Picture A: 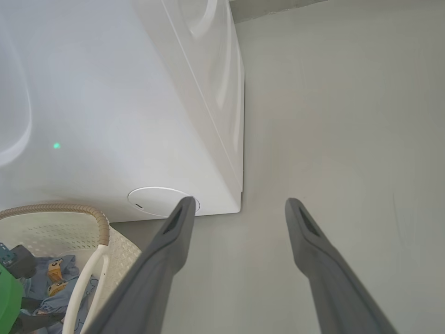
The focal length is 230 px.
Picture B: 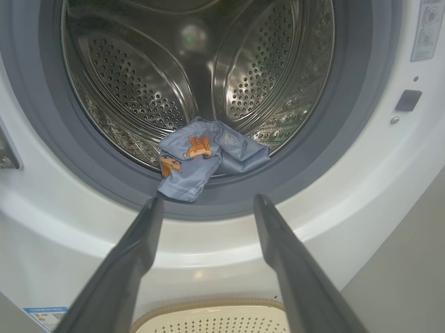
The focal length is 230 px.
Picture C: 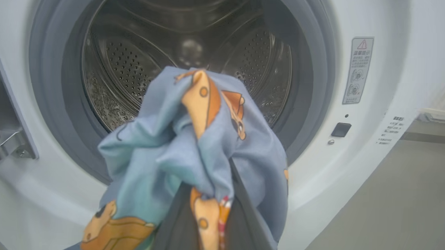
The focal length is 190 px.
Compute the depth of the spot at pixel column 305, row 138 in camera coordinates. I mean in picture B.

Somewhere near 0.307m.

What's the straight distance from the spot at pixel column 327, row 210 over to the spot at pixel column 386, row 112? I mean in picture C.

It's about 0.210m.

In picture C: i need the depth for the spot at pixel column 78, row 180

0.243m or so.

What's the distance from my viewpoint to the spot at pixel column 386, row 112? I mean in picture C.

Its depth is about 0.246m.

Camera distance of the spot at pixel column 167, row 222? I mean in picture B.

Its depth is about 0.288m.

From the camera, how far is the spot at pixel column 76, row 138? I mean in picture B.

Roughly 0.208m from the viewpoint.

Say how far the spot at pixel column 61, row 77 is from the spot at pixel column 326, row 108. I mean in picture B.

About 0.290m apart.

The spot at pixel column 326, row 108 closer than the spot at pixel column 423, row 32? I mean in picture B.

no

